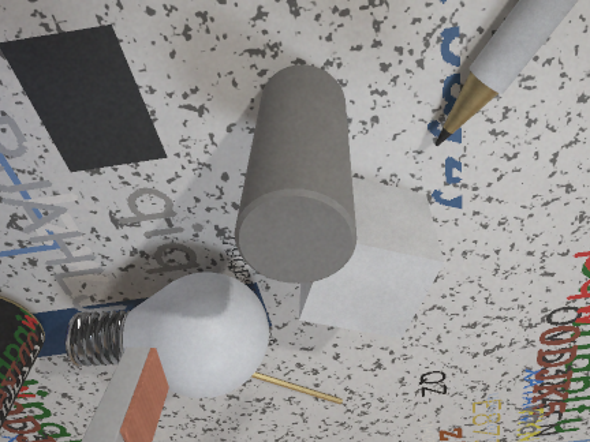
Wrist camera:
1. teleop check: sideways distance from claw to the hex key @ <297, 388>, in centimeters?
left by 4 centimeters
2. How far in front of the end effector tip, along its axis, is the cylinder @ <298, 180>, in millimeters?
44 millimeters
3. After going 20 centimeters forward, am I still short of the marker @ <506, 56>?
nope
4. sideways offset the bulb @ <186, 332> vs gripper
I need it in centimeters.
left by 8 centimeters
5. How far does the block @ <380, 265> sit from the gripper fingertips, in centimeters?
9 centimeters
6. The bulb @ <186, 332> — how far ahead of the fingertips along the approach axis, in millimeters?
78 millimeters
